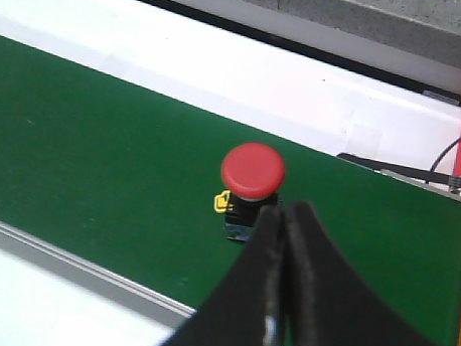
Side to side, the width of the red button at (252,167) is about 3.6 cm.
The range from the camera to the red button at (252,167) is 30.0 cm.
